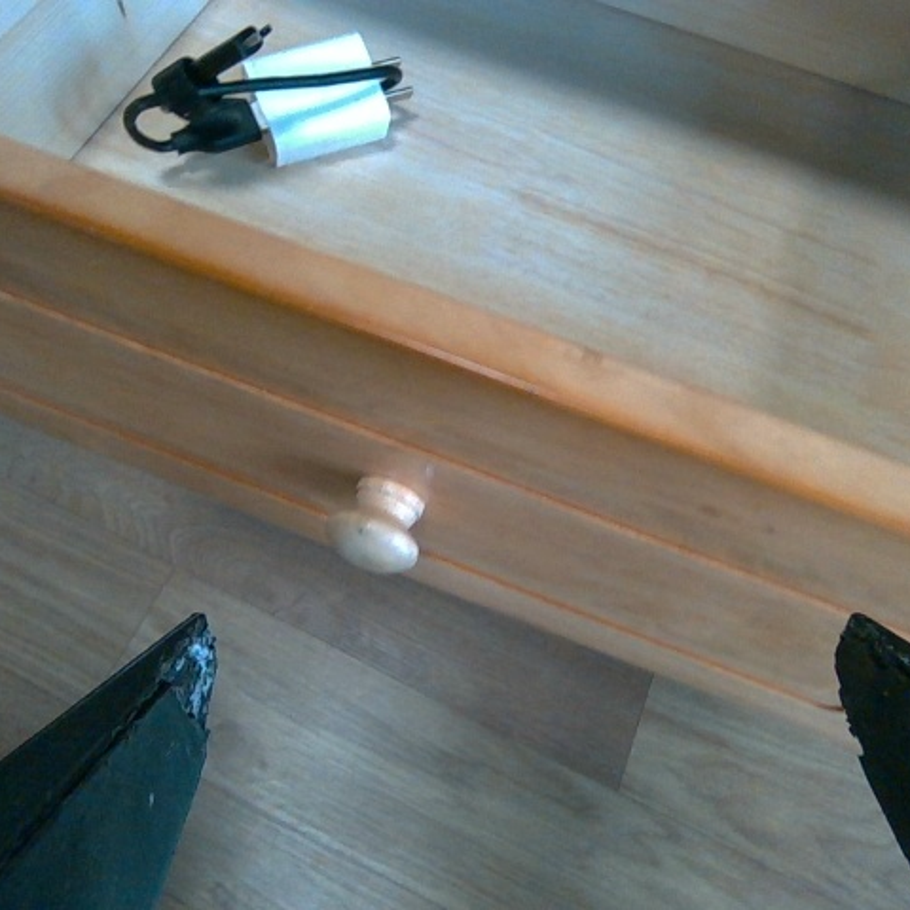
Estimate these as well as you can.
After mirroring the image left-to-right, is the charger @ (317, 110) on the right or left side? right
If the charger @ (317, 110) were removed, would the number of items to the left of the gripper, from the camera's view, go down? yes
